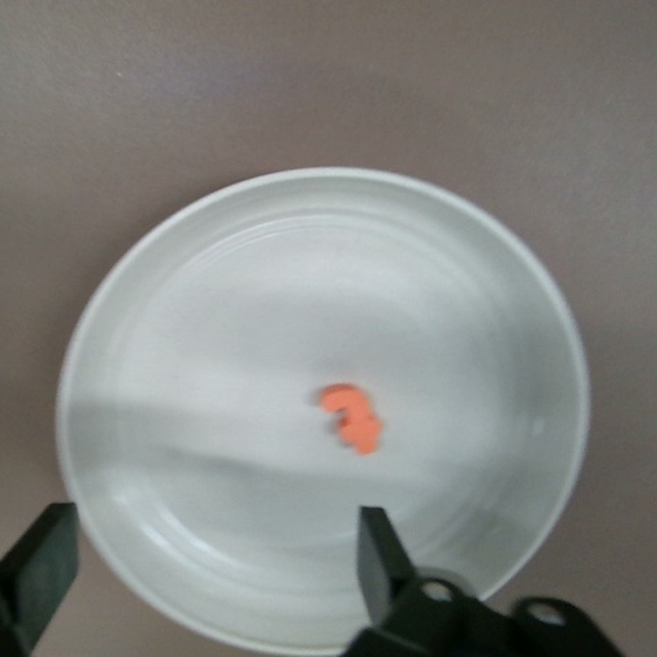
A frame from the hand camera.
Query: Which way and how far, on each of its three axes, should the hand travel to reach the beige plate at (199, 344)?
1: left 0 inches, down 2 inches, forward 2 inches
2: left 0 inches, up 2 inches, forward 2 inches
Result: 2
